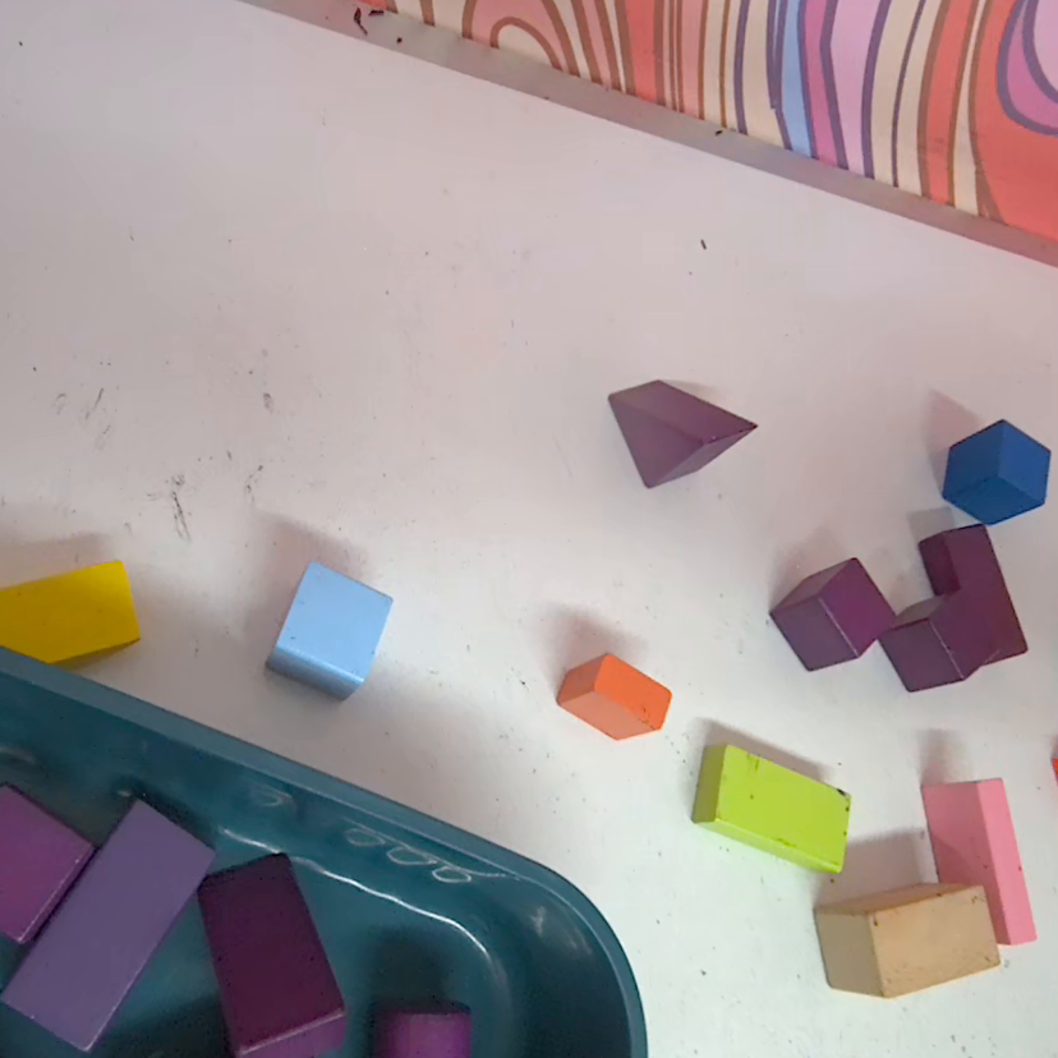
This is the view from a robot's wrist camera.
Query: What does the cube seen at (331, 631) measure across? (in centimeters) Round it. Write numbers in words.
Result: Three centimetres.
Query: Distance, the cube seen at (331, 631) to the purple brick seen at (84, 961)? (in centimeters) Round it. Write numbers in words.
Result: Eleven centimetres.
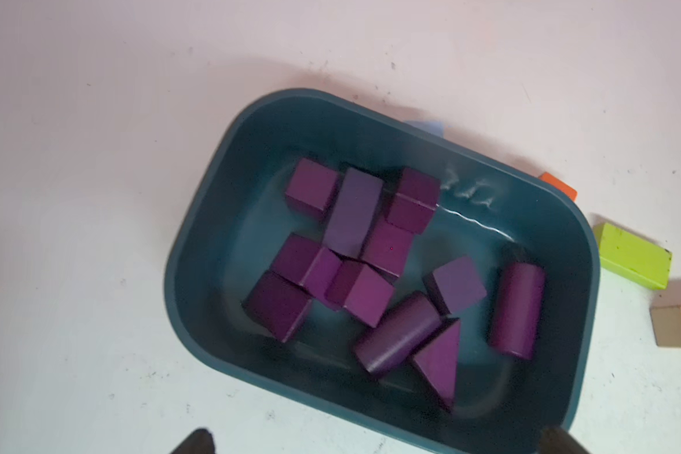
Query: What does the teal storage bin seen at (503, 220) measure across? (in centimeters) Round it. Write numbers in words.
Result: Sixteen centimetres.
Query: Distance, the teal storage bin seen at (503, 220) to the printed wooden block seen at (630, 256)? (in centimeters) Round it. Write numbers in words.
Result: Eleven centimetres.
